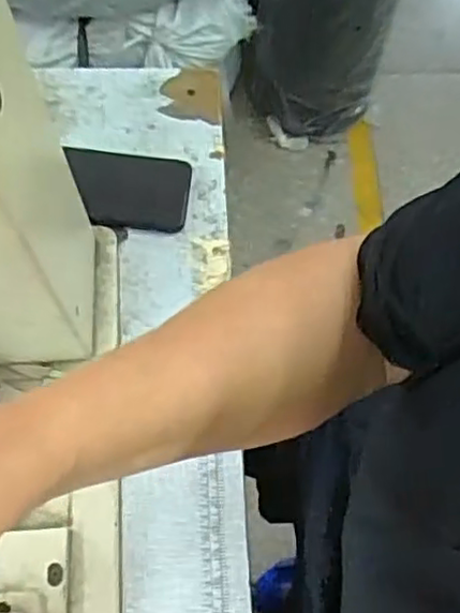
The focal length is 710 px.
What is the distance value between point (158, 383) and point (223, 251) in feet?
1.495

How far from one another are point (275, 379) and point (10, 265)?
269mm

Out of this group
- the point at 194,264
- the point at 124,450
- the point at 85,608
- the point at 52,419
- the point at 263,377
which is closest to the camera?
the point at 52,419

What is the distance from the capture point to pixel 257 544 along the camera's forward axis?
131.5 centimetres

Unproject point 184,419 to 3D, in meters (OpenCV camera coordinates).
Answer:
(-0.020, 0.052, 0.322)

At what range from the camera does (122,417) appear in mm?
298

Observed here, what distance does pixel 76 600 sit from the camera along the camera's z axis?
2.011ft

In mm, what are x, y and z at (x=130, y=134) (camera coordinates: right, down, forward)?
(-106, -184, 802)

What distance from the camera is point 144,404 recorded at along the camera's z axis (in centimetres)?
30.4

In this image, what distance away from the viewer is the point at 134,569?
63.5cm

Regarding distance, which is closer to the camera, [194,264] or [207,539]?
[207,539]

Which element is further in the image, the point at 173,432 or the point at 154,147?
the point at 154,147

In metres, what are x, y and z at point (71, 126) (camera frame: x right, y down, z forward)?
(-0.171, -0.193, 0.812)

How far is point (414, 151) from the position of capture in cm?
164.4

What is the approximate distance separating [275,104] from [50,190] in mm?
890

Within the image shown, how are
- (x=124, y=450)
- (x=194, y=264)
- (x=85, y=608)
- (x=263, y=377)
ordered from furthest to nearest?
(x=194, y=264) → (x=85, y=608) → (x=263, y=377) → (x=124, y=450)

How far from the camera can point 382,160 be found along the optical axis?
1625mm

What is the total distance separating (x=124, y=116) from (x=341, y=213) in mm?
868

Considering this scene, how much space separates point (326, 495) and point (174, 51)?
3.176ft

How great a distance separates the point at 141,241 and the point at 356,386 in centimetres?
41.8

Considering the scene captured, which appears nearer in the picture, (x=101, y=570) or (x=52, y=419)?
(x=52, y=419)

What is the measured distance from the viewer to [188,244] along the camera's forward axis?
76.2 centimetres

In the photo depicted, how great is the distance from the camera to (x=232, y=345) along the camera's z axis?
332 mm
